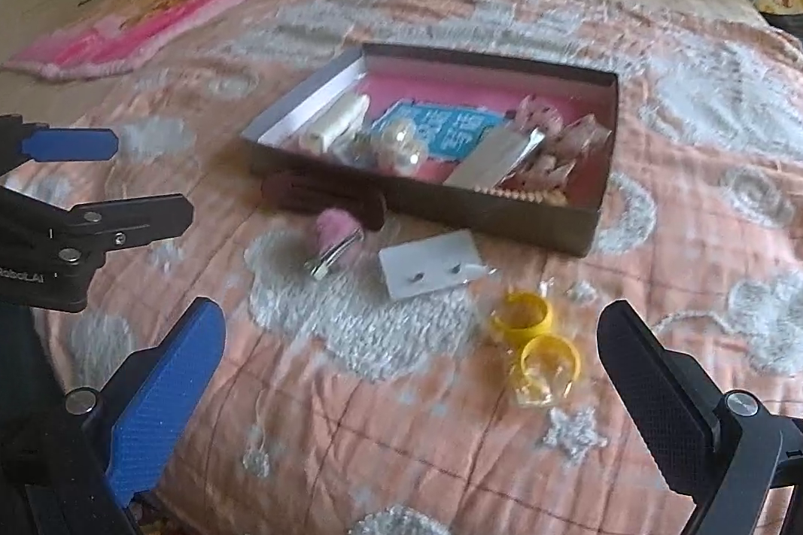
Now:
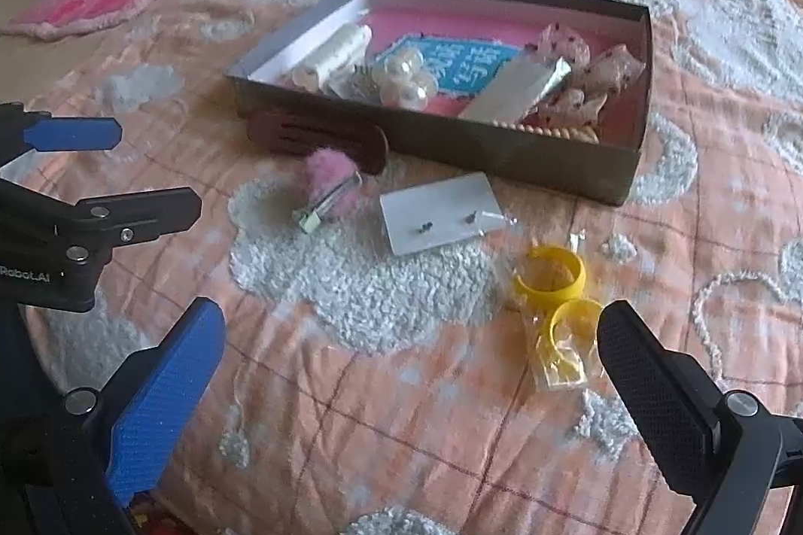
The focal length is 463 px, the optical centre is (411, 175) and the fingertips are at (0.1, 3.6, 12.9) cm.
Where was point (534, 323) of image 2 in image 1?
[509, 355]
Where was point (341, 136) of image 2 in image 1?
[344, 196]
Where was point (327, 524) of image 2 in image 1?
[338, 523]
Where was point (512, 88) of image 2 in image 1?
[493, 155]
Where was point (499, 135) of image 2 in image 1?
[480, 198]
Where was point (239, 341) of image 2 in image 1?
[259, 371]
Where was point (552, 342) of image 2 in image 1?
[523, 370]
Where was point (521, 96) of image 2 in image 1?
[500, 163]
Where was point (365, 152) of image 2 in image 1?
[366, 211]
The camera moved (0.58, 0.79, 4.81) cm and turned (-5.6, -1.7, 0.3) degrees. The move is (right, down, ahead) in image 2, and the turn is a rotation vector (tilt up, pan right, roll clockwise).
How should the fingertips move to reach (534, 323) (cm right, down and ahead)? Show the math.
In image 1: (509, 355)
Lens distortion: too large to triangulate
Depth ~ 20.4 cm
Right of the camera ~ 5.8 cm
Down from the camera ~ 7.0 cm
Offset = (right, down, depth) - fingertips = (5.8, 7.0, 20.4) - (0.1, 3.6, 12.9) = (5.7, 3.4, 7.5) cm
Is that point where the fingertips would close? no
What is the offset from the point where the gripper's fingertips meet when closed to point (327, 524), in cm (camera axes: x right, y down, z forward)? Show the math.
In image 1: (338, 523)
Lens distortion: too large to triangulate
Depth ~ 16.3 cm
Right of the camera ~ -3.8 cm
Down from the camera ~ 15.8 cm
Offset = (right, down, depth) - fingertips = (-3.8, 15.8, 16.3) - (0.1, 3.6, 12.9) = (-3.9, 12.2, 3.4) cm
Is that point where the fingertips would close? no
